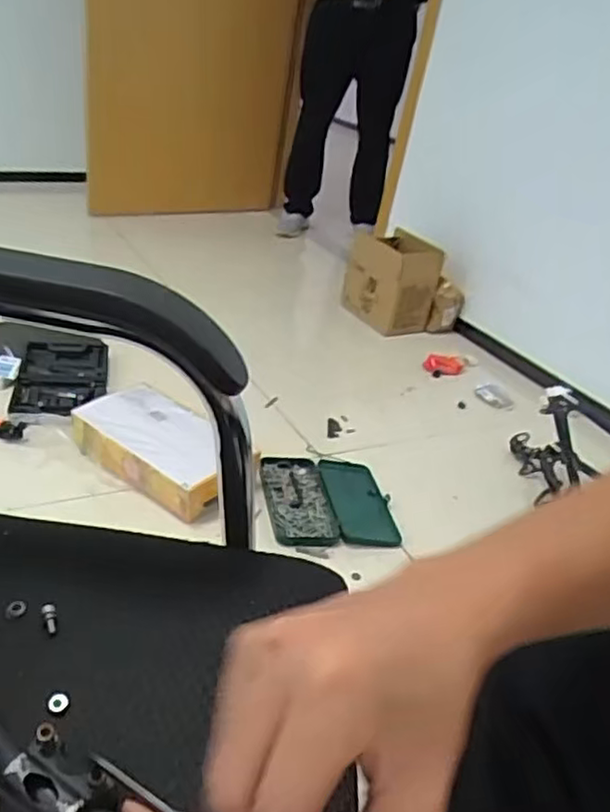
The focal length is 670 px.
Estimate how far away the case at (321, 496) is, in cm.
132.0
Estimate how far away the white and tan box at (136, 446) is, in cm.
133.8
